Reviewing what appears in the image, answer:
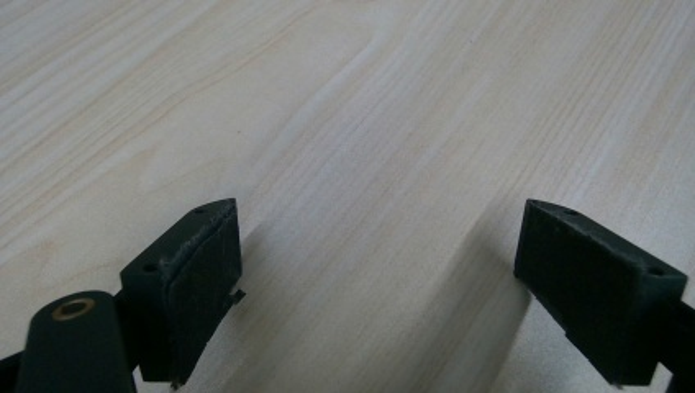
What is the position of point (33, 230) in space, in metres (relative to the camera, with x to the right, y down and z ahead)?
(-0.097, 0.010, 0.109)

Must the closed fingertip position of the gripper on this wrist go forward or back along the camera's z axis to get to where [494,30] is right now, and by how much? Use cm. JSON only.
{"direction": "forward", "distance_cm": 2.5}

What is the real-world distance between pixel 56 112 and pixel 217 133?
0.191ft

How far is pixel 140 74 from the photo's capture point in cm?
13.0

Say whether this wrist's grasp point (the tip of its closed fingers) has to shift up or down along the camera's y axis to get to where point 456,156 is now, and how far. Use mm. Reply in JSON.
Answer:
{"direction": "up", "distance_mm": 21}

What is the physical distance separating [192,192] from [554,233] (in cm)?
10.2

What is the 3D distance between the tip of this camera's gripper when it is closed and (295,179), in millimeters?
30

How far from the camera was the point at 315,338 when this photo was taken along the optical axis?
99 millimetres

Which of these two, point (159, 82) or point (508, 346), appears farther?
point (159, 82)

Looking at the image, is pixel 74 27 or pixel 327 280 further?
pixel 74 27

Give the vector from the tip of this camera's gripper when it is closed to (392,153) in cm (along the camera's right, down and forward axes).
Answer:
(0.5, -2.2, 0.6)

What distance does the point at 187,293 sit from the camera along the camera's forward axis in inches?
2.63

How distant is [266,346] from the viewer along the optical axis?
98 millimetres

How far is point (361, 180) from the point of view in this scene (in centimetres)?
11.5

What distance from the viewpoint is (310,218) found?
111 millimetres

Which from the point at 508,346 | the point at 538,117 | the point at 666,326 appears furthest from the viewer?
the point at 538,117

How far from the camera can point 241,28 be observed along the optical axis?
13.8cm

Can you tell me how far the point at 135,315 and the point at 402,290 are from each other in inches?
2.67

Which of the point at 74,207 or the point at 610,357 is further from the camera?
the point at 74,207

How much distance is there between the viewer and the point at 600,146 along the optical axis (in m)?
0.120

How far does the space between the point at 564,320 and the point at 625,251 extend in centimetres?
2.1

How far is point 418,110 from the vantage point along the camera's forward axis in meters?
0.125

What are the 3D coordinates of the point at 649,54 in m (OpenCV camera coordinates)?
(0.115, -0.054, 0.134)

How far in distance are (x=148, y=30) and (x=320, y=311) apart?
125 millimetres

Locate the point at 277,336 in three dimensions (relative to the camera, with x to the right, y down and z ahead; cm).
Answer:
(-1.9, 3.9, 9.9)

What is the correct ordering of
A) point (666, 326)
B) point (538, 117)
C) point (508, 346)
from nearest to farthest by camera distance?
point (666, 326), point (508, 346), point (538, 117)

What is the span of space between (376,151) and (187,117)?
2.62 inches
